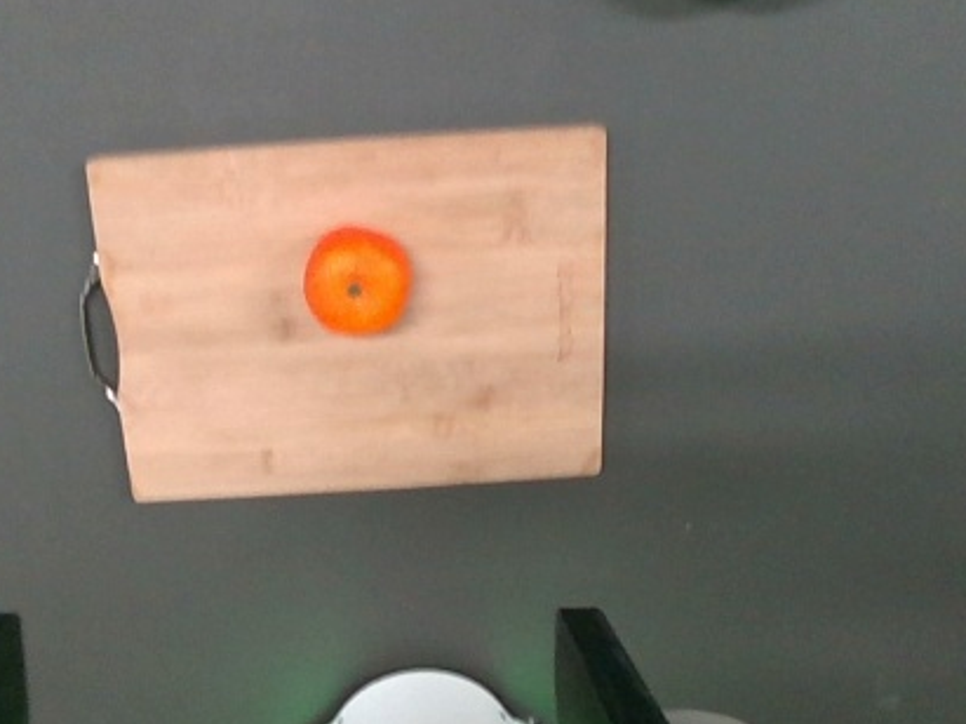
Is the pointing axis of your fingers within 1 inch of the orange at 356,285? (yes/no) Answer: No
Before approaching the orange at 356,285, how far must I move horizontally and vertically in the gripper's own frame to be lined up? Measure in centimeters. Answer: Right by 1.3 centimeters; up by 5.2 centimeters
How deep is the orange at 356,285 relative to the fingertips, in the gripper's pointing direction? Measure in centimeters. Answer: ~38.1 centimeters
